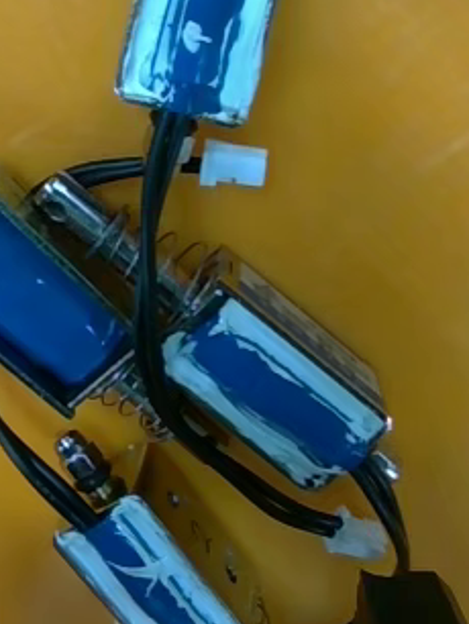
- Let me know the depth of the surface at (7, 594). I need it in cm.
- 13.1cm
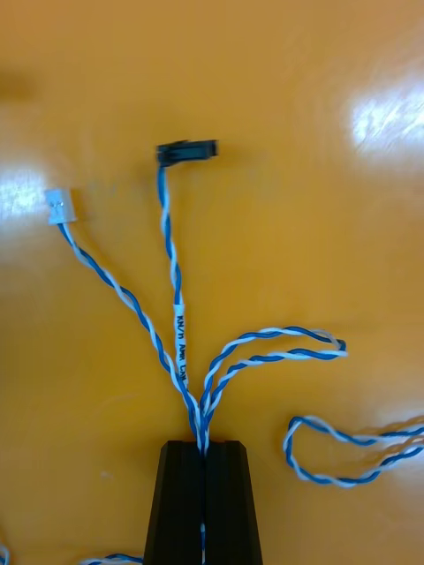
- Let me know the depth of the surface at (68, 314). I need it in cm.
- 9.3cm
